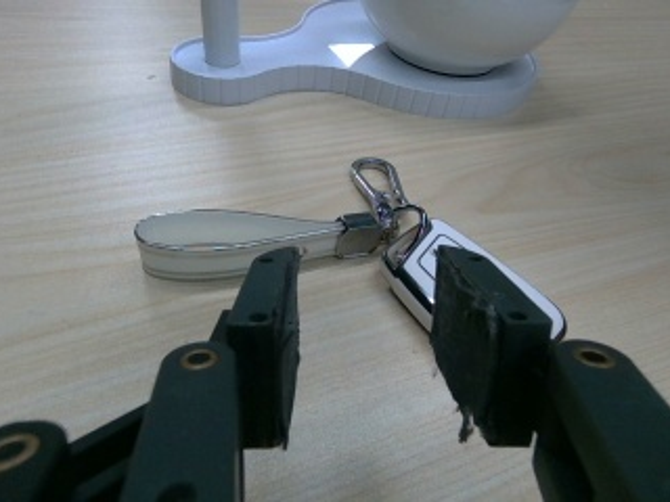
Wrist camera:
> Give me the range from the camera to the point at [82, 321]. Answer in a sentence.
The point at [82, 321] is at a depth of 14.4 centimetres.
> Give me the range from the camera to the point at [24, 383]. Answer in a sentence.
The point at [24, 383] is at a depth of 12.8 centimetres.
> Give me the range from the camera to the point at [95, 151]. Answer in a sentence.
The point at [95, 151] is at a depth of 20.5 centimetres.
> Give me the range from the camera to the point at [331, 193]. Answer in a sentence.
The point at [331, 193] is at a depth of 20.7 centimetres.
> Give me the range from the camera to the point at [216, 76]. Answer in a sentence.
The point at [216, 76] is at a depth of 24.0 centimetres.
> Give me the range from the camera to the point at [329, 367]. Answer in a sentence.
The point at [329, 367] is at a depth of 14.5 centimetres.
